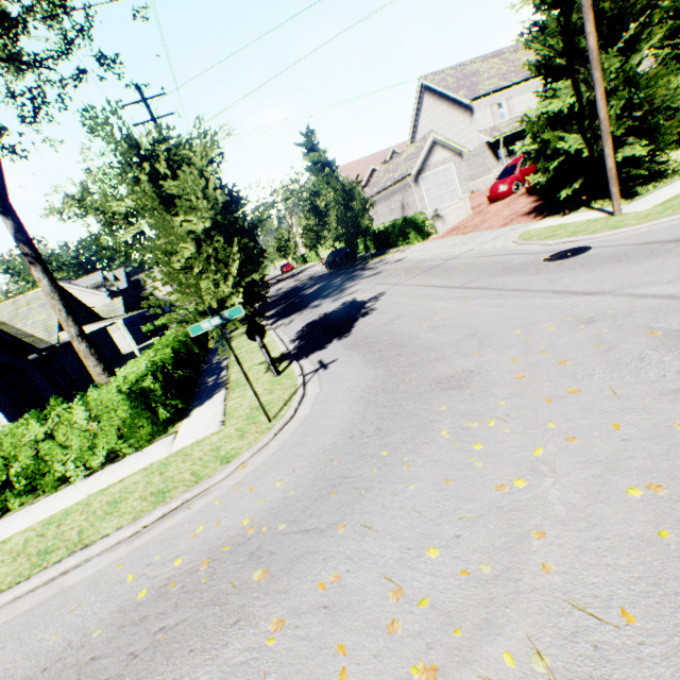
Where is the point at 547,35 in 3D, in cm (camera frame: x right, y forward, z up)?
(684, 1120, 1003)

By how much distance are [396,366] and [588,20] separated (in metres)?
10.6

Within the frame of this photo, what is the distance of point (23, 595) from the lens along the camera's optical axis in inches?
191

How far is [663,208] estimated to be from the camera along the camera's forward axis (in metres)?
9.30

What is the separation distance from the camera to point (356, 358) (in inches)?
324

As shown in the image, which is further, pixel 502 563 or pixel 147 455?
pixel 147 455

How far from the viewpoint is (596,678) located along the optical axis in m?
1.97

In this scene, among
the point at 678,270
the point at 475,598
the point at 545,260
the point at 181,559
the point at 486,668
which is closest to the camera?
the point at 486,668

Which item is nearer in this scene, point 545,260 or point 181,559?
point 181,559

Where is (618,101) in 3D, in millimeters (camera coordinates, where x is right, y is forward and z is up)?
(8947, 10906, 7651)

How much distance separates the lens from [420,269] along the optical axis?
15.3 metres

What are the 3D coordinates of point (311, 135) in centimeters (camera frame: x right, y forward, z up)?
(-326, 3938, 2369)

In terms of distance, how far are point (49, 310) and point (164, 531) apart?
92.7 feet

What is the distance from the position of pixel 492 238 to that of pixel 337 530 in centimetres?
1494

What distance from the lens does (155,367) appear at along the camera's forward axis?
341 inches

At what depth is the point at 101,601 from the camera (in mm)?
4129

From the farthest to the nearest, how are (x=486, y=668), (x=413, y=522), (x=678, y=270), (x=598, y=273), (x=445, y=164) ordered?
(x=445, y=164)
(x=598, y=273)
(x=678, y=270)
(x=413, y=522)
(x=486, y=668)

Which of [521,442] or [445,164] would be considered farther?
[445,164]

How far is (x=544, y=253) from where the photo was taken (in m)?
10.2

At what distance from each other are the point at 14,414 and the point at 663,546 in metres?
22.3

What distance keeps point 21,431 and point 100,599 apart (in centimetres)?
509

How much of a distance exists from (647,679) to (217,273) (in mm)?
8009

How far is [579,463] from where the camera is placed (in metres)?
3.28
